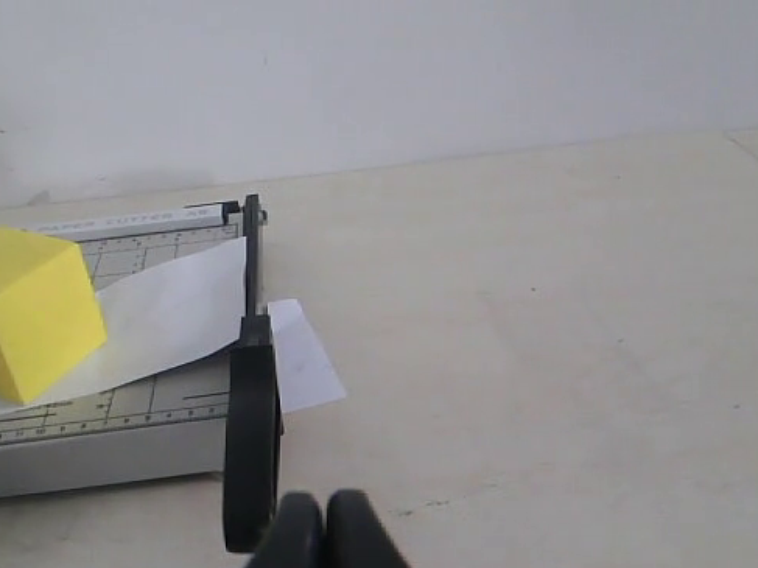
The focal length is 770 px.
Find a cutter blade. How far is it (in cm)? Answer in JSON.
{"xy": [251, 422], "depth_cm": 30.3}
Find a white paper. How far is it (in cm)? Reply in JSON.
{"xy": [168, 312], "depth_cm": 43.7}
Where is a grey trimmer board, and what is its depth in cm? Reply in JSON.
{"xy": [38, 452], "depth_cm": 36.2}
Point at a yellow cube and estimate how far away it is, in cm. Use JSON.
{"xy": [7, 312], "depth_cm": 36.1}
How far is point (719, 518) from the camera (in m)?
0.34
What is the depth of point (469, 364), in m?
0.44
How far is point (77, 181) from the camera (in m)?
0.67
